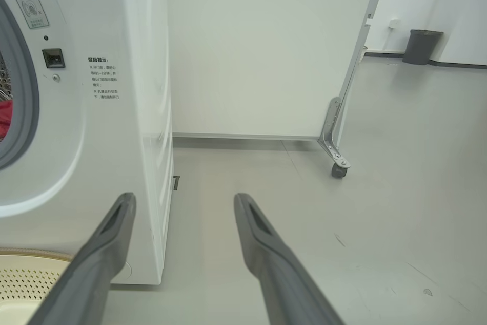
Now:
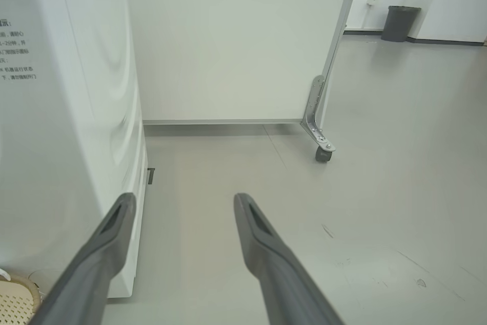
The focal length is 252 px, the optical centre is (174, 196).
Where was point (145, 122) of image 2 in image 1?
[174, 134]
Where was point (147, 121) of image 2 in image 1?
[176, 133]
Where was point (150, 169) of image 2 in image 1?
[175, 177]
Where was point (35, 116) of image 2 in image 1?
[111, 126]
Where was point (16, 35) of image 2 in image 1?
[110, 68]
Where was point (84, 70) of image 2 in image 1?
[146, 92]
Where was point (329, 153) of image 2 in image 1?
[345, 169]
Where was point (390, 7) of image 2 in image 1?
[412, 31]
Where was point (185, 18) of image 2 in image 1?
[216, 44]
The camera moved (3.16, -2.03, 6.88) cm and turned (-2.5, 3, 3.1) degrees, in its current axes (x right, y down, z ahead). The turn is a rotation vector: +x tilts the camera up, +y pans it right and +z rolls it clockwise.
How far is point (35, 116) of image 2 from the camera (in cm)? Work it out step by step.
Match in image 1: (111, 126)
Lens distortion: small
Without the rotation = (111, 126) rotated by (2.5, -3, -3.1) degrees = (92, 117)
Parallax in x = 92 - 35 = 57 px
Pixels from centre = 92 - 174 = -82 px
Depth = (focal length × move right - pixels from centre × move ahead) / parallax = (252 × 3.16 - (-82) × 6.88) / 57 = (796.32 - (-564.16)) / 57 = 1360.48 / 57 = 23.9 cm
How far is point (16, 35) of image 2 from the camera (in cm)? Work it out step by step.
Match in image 1: (110, 68)
Lens distortion: small
Without the rotation = (110, 68) rotated by (2.5, -3, -3.1) degrees = (87, 56)
Parallax in x = 87 - 16 = 71 px
Pixels from centre = 87 - 174 = -87 px
Depth = (focal length × move right - pixels from centre × move ahead) / parallax = (252 × 3.16 - (-87) × 6.88) / 71 = (796.32 - (-598.56)) / 71 = 1394.88 / 71 = 19.6 cm
